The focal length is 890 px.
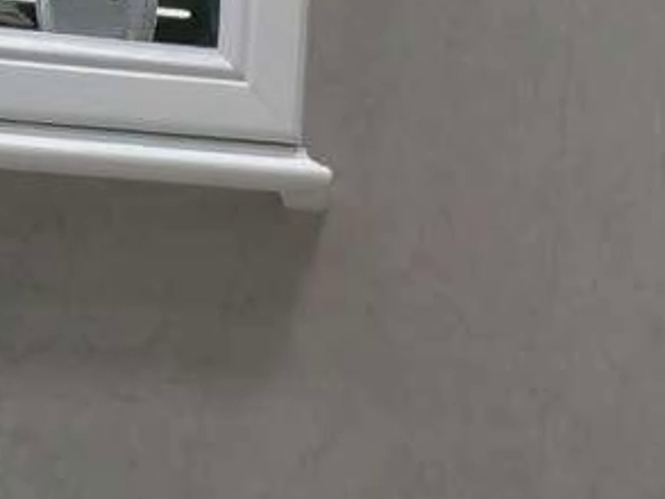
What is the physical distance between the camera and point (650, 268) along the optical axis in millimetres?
628

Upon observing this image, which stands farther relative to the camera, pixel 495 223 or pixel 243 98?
pixel 495 223

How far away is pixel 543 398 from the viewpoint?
0.624 m

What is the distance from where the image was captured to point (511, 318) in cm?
62.6

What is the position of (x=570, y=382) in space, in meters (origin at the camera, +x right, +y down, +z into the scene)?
(0.172, 0.096, 0.625)

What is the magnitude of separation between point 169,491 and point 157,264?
0.156m

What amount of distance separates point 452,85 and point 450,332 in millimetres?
172

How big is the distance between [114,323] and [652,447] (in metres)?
0.392

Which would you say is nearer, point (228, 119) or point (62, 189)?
point (228, 119)

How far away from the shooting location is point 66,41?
0.522 m

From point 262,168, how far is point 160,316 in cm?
16.3

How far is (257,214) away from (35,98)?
163mm

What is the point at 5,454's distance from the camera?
2.024 feet

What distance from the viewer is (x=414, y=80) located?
0.629 m

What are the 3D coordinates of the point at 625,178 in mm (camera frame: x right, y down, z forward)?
(209, -51, 629)

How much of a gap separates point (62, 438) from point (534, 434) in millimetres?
328

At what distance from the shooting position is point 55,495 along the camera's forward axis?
617mm

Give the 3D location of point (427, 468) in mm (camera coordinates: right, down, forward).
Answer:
(67, 157, 622)

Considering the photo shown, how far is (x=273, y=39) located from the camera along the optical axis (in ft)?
1.684

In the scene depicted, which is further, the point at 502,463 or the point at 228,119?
the point at 502,463

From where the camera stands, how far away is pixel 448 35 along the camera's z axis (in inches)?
24.80
